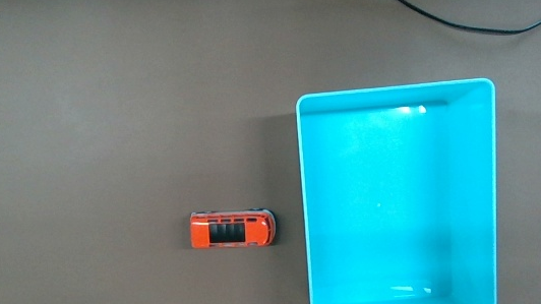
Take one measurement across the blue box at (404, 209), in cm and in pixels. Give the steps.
Actual size ≈ 25.2 cm
Edges: (304, 217), (494, 203)
Apparent size = √((494 − 304)² + (217 − 203)²) = 191 px
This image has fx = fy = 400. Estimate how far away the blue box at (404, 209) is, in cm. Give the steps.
Depth = focal length × actual size / apparent size = 400 × 25.2 / 191 = 52.8 cm
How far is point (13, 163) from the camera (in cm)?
60.1
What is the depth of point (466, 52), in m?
0.563
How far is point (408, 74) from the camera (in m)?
0.570
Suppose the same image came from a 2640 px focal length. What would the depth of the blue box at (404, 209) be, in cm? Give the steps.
Depth = focal length × actual size / apparent size = 2640 × 25.2 / 191 = 348.3 cm
